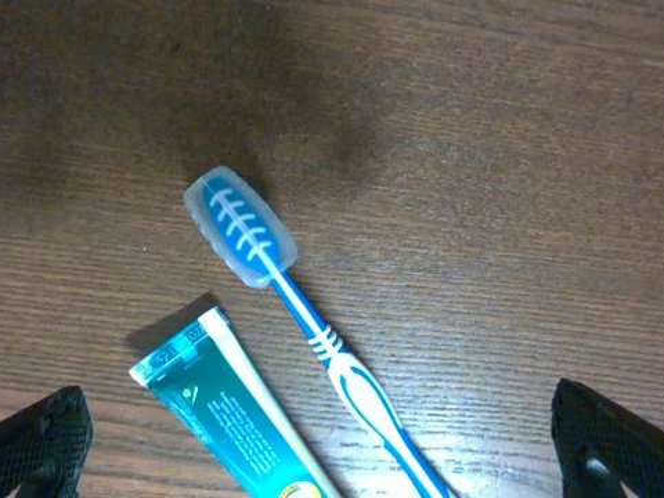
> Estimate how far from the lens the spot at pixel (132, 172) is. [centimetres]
14
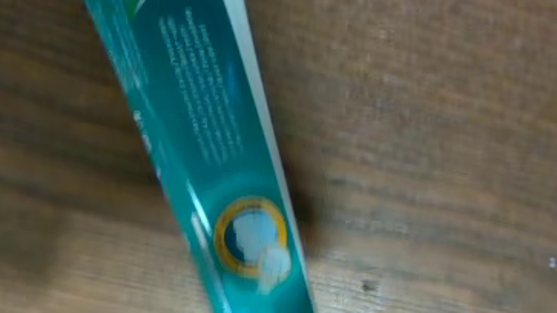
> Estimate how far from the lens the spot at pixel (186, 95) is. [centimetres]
9
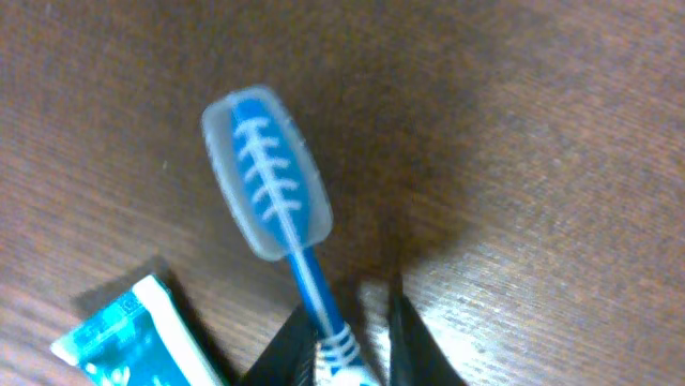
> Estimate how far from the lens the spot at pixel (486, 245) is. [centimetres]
9
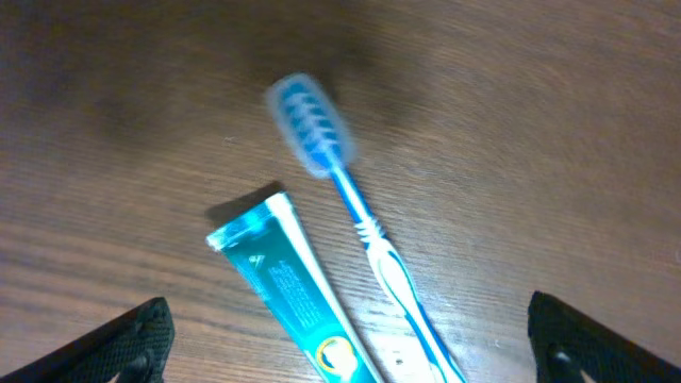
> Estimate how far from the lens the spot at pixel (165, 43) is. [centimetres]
13
